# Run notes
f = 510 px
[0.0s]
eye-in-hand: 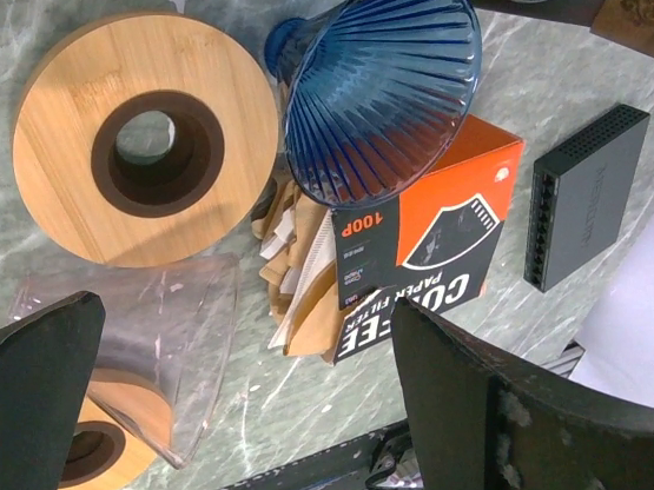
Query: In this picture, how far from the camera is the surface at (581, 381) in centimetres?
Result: About 81.8 cm
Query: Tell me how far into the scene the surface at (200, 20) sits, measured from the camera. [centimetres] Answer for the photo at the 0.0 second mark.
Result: About 20.5 cm
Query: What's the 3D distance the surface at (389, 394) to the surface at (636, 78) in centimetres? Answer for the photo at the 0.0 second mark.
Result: About 36.0 cm
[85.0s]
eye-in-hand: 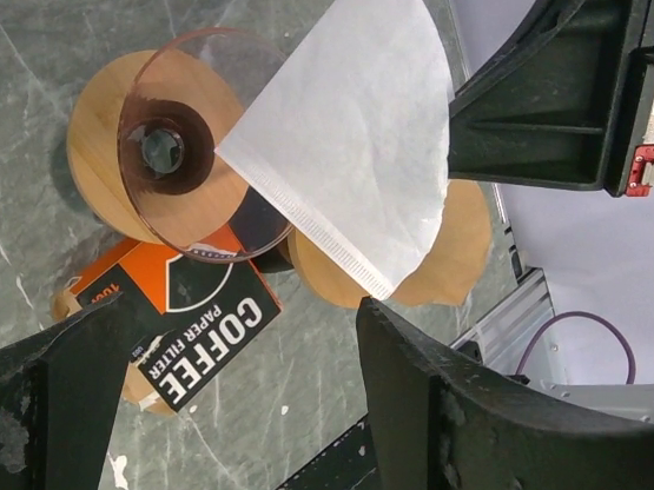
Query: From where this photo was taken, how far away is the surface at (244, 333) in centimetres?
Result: About 44.7 cm
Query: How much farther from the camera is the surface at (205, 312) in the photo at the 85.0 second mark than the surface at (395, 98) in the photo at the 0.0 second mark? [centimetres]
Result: 17.3 cm
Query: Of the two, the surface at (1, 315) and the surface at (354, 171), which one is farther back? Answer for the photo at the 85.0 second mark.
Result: The surface at (1, 315)
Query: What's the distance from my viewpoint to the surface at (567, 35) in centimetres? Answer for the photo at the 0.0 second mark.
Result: About 37.2 cm
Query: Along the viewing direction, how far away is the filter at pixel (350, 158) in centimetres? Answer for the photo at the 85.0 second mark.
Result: About 22.8 cm
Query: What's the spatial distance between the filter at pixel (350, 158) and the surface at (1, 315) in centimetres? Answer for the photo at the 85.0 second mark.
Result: About 31.4 cm
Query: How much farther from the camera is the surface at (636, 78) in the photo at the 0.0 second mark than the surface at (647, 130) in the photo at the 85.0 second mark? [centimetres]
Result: 26.1 cm
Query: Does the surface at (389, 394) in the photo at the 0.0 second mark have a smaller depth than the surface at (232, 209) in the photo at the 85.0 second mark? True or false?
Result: False
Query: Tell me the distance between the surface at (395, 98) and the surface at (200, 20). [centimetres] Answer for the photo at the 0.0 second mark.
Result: About 9.7 cm
